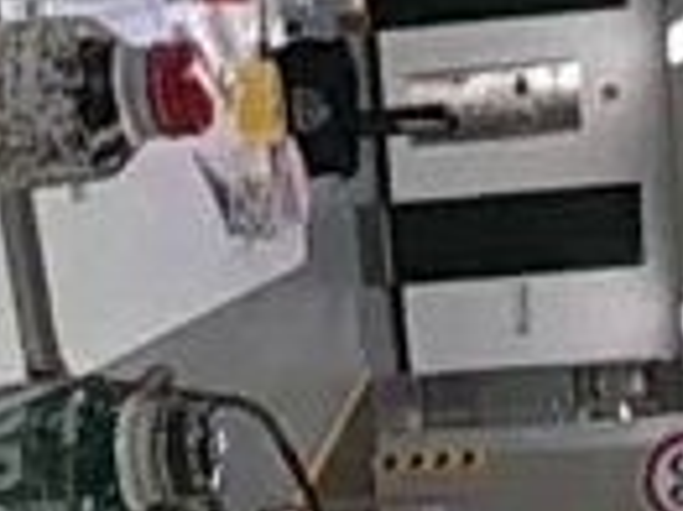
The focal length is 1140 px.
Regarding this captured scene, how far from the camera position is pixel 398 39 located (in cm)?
845.7

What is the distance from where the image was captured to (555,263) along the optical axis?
832.9 centimetres

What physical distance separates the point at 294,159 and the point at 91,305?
87.6 cm

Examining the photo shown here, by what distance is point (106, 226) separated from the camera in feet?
3.429

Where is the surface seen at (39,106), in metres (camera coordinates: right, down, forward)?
(-0.112, -0.055, 0.446)

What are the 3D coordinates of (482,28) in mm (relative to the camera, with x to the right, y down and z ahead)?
(1037, -1621, 8361)

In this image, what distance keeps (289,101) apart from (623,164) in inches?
266.70

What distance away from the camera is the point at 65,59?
44.7 centimetres

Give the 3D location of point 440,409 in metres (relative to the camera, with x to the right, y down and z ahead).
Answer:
(0.760, 1.170, 8.477)

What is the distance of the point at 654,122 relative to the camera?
823.8 cm

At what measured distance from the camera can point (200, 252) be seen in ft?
4.394

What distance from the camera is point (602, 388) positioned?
27.234 feet

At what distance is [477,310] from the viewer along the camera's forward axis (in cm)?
841.6

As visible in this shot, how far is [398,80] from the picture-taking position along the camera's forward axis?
8.488 m
